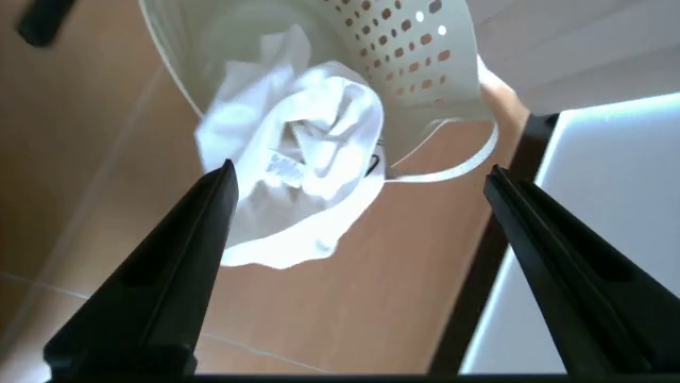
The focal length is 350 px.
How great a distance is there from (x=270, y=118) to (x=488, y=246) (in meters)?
0.741

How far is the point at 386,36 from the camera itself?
24.48 inches

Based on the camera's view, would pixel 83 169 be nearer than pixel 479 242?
Yes

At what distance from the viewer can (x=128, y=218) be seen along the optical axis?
597mm

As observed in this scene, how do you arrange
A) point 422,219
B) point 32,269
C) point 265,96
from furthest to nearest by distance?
point 422,219 > point 32,269 > point 265,96

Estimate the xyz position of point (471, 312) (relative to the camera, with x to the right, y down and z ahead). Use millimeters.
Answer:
(329, 297, 863)

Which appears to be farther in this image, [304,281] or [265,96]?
[304,281]

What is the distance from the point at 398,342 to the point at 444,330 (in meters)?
0.128

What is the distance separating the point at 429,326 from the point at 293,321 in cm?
33.7

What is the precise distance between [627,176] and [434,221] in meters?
0.390

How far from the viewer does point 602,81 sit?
75.2 centimetres

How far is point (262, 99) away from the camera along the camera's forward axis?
0.338 meters

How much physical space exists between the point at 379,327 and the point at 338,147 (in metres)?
0.559

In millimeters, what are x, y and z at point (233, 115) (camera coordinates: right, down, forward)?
(-100, -73, 332)

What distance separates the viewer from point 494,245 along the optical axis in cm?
88.9

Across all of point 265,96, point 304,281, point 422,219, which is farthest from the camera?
point 422,219

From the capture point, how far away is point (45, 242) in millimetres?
553

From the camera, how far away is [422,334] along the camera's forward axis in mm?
824

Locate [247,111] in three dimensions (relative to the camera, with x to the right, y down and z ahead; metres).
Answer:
(-0.088, -0.078, 0.335)

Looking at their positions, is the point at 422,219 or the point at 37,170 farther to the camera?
the point at 422,219

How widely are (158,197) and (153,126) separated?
4.94 inches

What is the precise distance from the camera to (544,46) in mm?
752

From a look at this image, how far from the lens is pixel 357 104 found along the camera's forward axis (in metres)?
0.356
